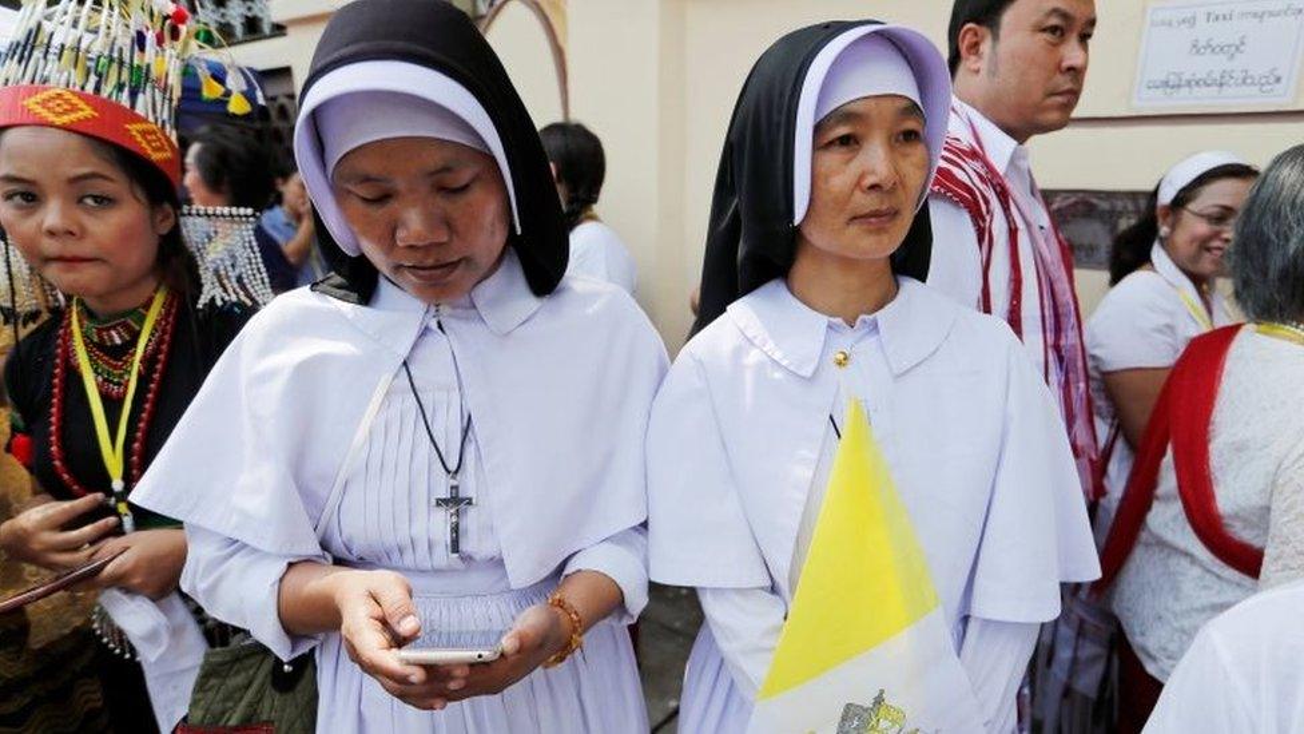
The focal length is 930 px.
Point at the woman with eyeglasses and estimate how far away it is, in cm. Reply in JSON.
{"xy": [1130, 396], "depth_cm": 179.5}
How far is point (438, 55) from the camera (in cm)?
98.4
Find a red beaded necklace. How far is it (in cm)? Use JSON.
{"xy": [146, 408], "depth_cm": 133.2}
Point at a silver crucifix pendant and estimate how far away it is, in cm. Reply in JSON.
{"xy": [454, 514], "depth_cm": 108.1}
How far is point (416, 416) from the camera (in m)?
1.089
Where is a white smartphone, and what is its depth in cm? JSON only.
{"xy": [453, 647], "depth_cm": 108.2}
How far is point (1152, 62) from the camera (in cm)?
215.6
